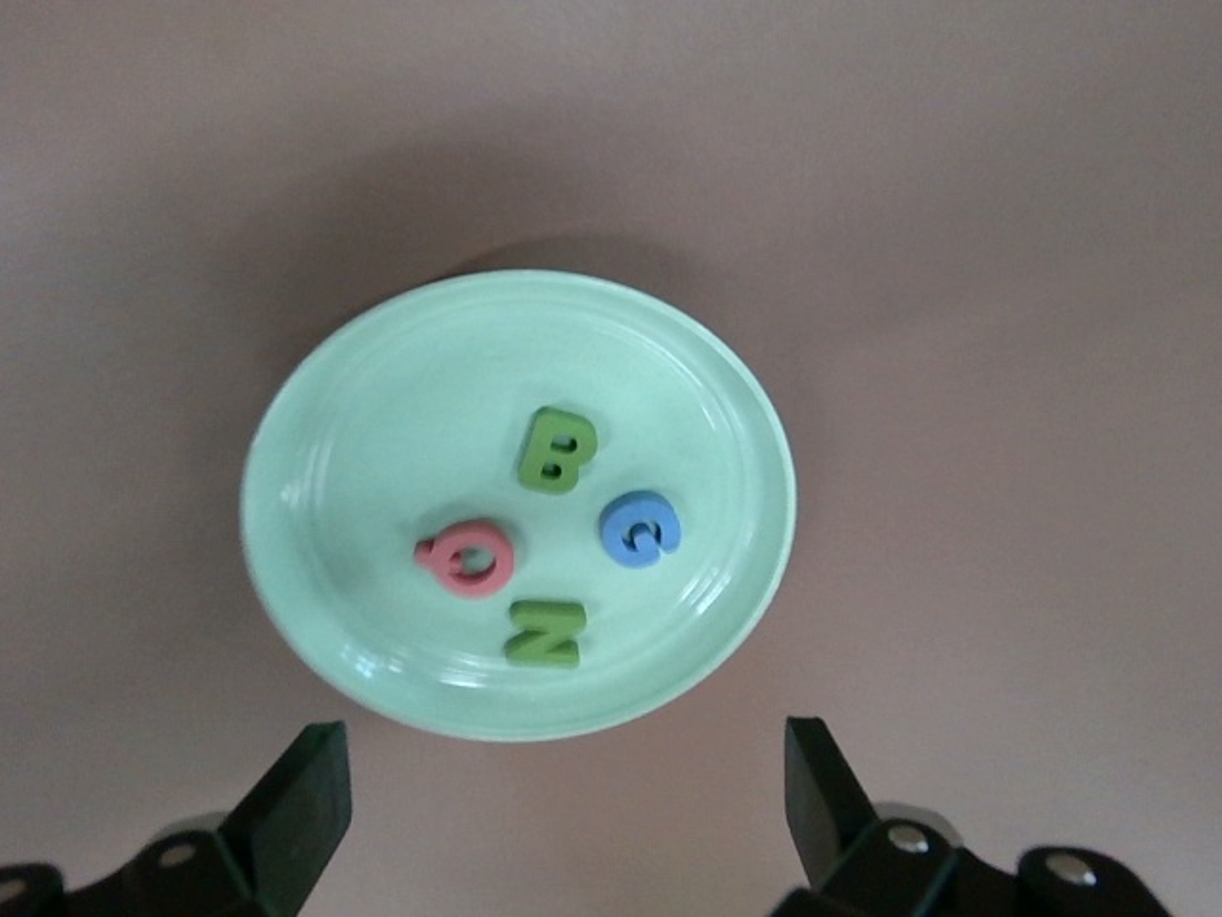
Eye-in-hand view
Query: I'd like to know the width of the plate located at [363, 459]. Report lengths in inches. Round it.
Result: 8 in
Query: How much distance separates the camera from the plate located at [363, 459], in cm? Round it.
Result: 27 cm
